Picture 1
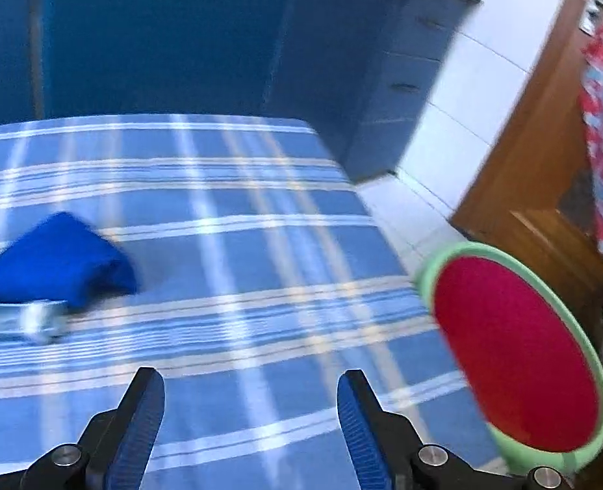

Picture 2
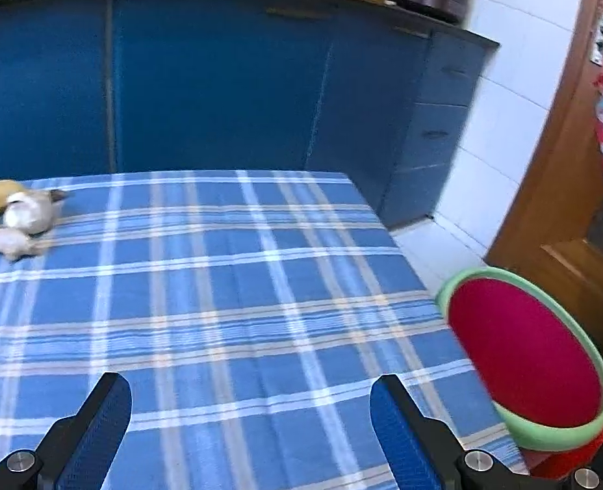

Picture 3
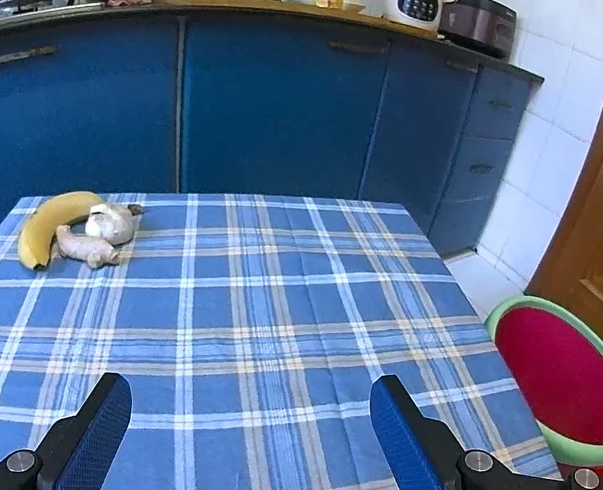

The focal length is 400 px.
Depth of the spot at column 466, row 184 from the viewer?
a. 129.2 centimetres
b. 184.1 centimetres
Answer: a.
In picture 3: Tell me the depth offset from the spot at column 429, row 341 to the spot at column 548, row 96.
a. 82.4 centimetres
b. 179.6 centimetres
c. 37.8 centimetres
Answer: a.
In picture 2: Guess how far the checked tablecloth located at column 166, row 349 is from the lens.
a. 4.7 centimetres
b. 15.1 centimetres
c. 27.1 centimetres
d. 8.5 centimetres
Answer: c.
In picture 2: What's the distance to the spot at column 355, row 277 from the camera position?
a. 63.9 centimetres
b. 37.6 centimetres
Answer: b.
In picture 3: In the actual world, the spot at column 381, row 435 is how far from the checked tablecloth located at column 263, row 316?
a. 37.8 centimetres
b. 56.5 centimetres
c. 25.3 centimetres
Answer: c.
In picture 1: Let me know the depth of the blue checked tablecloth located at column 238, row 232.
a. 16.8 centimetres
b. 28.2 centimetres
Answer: b.
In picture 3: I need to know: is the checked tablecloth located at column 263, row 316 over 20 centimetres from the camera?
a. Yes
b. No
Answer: a.
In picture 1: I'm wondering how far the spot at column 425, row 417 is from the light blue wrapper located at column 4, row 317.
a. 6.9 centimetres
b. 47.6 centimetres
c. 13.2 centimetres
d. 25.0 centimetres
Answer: d.
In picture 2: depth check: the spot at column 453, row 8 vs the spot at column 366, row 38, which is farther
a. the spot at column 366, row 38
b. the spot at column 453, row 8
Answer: b.
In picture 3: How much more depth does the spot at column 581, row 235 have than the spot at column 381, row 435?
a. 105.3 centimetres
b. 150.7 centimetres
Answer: a.
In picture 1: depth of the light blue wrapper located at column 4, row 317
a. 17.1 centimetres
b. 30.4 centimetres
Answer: a.
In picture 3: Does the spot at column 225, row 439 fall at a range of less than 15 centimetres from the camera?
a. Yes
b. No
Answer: b.
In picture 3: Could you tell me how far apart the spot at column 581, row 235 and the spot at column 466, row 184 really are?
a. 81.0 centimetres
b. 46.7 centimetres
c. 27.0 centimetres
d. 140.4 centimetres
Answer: b.
